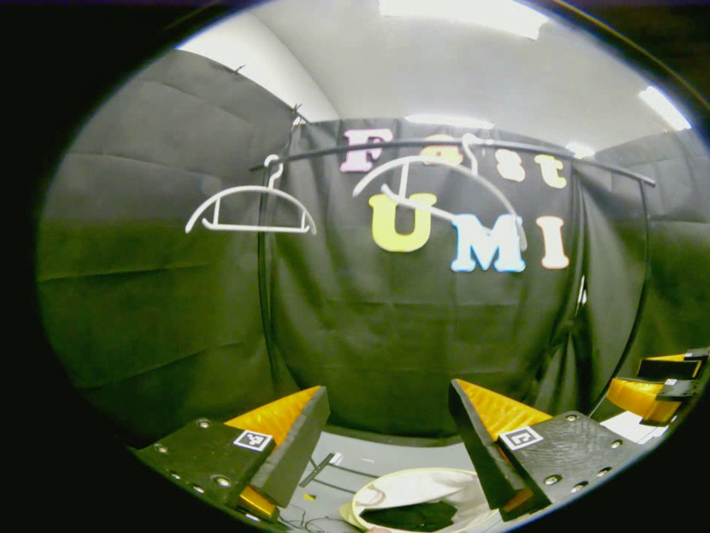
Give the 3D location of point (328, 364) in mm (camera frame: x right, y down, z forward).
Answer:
(-147, 567, 1117)

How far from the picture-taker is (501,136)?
838 millimetres

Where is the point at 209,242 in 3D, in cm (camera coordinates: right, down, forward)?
(-61.7, -11.4, 86.0)

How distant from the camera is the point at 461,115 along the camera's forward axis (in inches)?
37.44

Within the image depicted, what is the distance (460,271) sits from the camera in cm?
96.1

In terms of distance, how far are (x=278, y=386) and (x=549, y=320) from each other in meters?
1.537

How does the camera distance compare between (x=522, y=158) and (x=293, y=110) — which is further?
(x=293, y=110)

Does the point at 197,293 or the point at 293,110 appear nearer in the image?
the point at 197,293

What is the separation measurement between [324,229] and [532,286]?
1029 mm

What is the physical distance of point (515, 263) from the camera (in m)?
0.894

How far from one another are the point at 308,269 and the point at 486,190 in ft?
3.042

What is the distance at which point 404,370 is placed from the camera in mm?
1037

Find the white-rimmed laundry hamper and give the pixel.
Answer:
(393,485)

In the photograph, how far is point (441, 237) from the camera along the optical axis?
38.16 inches

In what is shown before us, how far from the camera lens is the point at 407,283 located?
1027 millimetres

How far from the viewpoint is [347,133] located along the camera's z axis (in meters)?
1.033

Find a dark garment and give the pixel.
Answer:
(416, 514)

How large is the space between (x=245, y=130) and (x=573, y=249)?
5.969 ft
